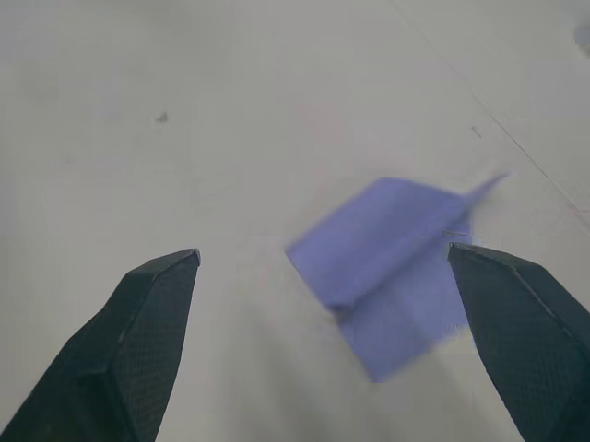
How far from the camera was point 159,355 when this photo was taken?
7.3 centimetres

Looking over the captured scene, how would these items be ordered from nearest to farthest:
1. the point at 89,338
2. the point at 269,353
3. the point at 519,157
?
the point at 89,338 → the point at 269,353 → the point at 519,157

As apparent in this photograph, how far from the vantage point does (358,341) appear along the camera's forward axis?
8.05 inches

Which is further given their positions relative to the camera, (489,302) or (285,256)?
(285,256)

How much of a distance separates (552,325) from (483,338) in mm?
25

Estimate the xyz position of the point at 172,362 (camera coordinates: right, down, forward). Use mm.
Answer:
(-28, 33, 81)

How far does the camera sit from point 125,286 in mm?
71

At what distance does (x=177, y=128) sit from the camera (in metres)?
0.25

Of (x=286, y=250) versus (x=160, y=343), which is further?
(x=286, y=250)

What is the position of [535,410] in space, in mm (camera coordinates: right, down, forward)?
(45, 36, 67)

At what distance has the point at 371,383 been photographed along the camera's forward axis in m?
0.20

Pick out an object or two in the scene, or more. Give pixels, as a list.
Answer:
- airplane [392,267]

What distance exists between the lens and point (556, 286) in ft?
0.22

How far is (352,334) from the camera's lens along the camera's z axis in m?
0.21

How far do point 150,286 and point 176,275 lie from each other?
0.01m

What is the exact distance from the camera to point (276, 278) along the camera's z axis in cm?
21.2

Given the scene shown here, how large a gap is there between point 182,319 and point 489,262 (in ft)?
0.24

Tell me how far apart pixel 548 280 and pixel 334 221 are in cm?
16.6
